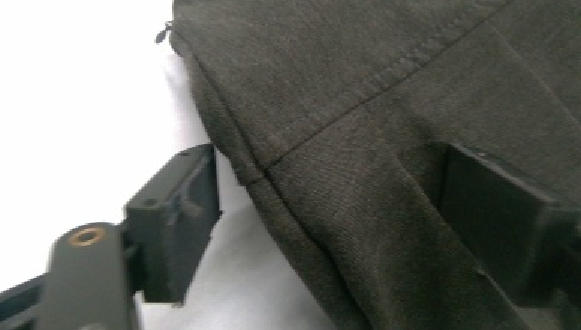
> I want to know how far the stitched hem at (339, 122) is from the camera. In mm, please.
About 100 mm.
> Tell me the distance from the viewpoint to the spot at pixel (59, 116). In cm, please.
About 14.3 cm.
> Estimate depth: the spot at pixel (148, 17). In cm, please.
About 17.8 cm.
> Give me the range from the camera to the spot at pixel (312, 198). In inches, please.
About 3.6 in.
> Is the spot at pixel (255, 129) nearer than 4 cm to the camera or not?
No.
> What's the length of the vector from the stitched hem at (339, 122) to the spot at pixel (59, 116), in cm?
About 12.4 cm.
